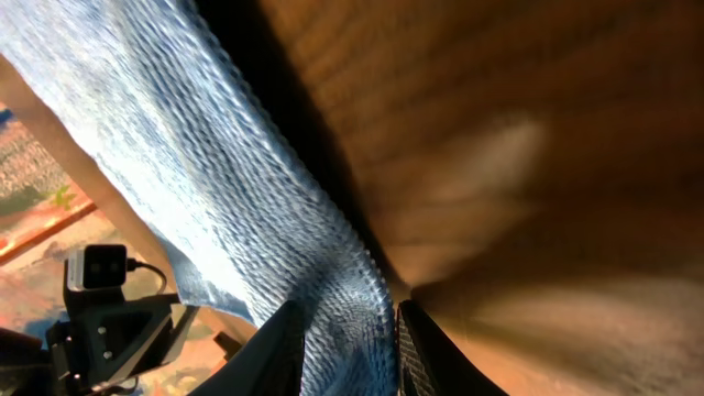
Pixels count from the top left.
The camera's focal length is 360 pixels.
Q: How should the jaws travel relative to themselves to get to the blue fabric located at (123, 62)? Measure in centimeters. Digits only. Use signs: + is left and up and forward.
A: [7.0, 6.3, 4.5]
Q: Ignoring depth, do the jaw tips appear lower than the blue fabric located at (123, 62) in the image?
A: yes
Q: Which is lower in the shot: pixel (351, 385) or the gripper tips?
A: pixel (351, 385)
